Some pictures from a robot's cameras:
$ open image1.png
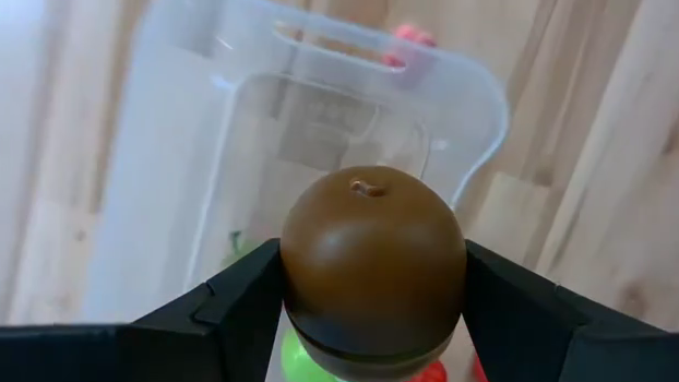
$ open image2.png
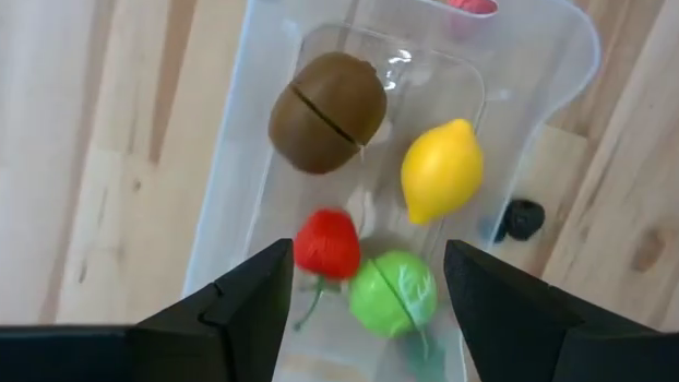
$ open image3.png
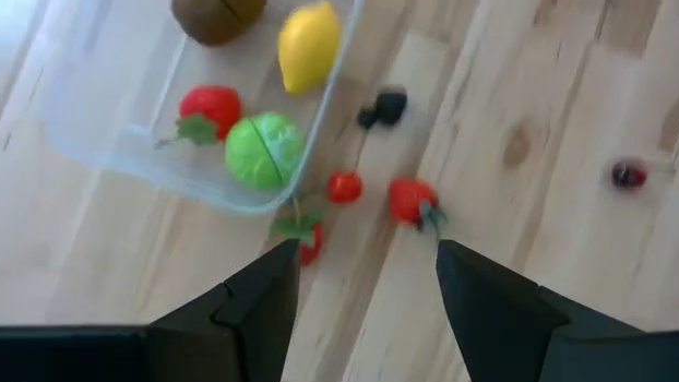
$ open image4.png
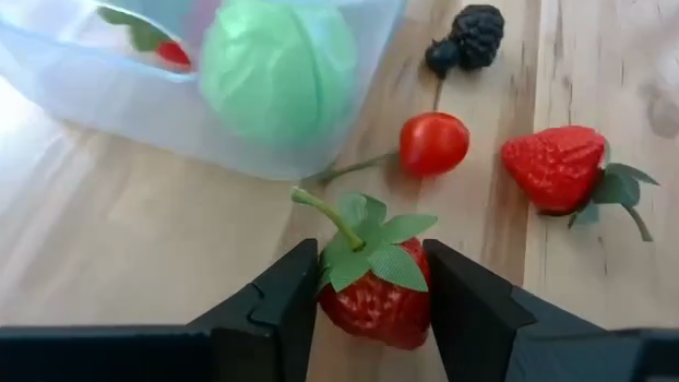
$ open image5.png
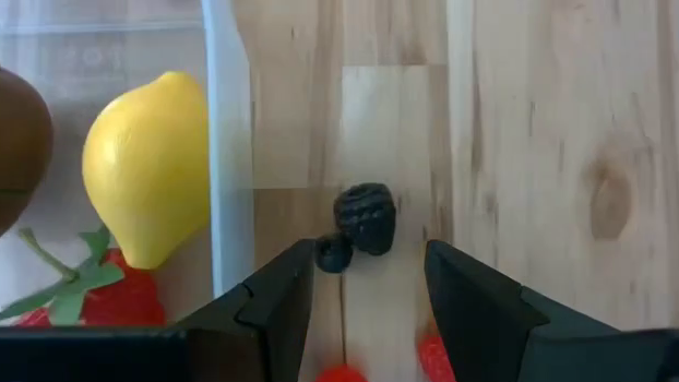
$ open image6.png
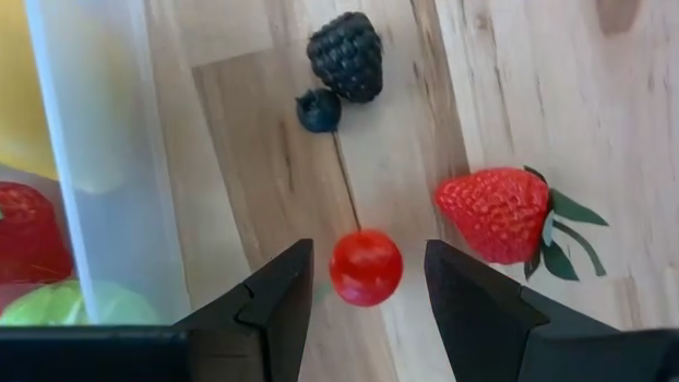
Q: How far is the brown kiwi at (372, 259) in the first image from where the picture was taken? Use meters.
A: 0.081 m
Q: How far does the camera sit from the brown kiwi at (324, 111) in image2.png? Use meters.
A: 0.170 m
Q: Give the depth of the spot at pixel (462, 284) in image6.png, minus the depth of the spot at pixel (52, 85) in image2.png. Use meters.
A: -0.133 m
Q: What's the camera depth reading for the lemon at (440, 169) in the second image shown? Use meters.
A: 0.182 m
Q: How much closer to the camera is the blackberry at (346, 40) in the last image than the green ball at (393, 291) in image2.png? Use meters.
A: 0.089 m
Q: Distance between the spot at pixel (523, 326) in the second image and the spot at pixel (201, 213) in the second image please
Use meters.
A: 0.203 m
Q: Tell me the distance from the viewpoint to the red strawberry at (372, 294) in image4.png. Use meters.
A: 0.084 m
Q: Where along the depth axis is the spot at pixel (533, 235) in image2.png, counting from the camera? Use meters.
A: 0.233 m
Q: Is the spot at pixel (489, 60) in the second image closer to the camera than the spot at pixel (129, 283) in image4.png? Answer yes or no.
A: No
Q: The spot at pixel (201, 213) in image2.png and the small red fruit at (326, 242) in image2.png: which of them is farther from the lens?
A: The spot at pixel (201, 213) in image2.png
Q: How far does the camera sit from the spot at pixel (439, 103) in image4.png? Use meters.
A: 0.154 m
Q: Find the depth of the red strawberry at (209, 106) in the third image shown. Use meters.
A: 0.228 m
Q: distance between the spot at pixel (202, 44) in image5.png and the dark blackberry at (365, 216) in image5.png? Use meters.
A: 0.097 m
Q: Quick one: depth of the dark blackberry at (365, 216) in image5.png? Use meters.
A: 0.121 m
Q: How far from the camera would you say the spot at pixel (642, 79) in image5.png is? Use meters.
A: 0.144 m
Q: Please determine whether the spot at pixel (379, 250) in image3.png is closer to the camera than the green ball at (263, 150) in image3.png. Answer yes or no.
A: No
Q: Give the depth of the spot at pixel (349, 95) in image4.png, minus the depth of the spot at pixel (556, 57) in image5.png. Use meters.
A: -0.033 m
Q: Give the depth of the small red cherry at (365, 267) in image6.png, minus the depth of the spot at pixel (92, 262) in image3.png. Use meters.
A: -0.151 m
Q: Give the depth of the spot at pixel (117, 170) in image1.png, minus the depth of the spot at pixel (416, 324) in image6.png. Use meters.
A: 0.087 m
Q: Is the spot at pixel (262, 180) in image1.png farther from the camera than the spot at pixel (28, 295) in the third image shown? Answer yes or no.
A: No
